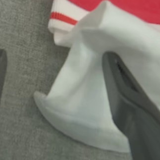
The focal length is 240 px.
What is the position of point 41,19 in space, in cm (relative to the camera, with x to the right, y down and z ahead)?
(-1.9, -3.1, 11.7)

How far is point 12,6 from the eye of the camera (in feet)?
0.365

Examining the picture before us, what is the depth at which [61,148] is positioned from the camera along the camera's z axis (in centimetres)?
11.4

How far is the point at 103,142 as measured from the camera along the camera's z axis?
4.75 inches

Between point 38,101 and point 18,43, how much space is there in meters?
0.029

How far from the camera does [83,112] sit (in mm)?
112

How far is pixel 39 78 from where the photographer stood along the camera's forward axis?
0.113 metres

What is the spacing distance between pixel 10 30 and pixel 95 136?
0.207ft

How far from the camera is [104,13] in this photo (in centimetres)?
9.0

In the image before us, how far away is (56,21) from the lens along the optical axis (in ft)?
0.362

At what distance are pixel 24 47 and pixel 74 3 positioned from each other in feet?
0.110

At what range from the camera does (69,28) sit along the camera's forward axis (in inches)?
4.47

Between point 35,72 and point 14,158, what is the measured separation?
0.038 m

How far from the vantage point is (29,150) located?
10.8 cm

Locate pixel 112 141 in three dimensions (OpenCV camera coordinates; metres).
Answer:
(0.015, 0.028, 0.121)

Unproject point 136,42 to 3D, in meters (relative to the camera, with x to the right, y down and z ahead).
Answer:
(0.022, -0.015, 0.098)
